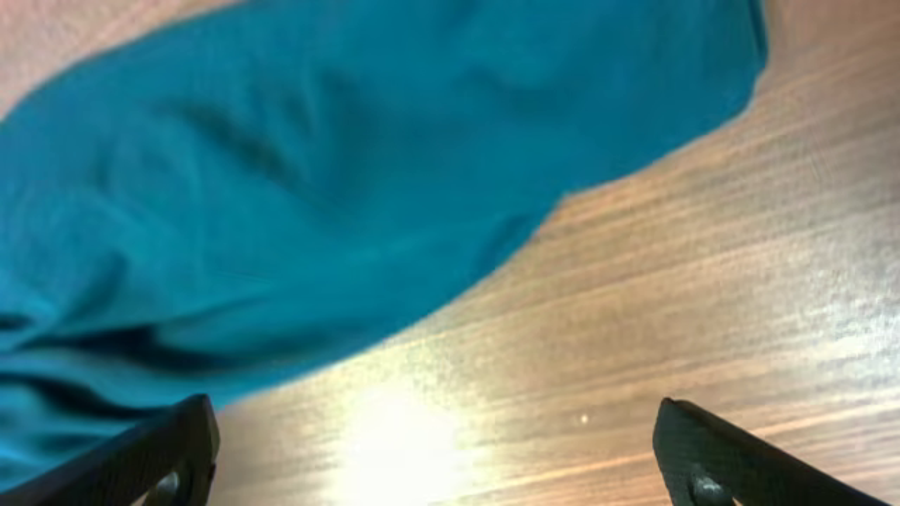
**TCP to the blue garment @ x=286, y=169, side/vertical/depth components?**
Left 7.5 cm / up 1.8 cm / forward 13.6 cm

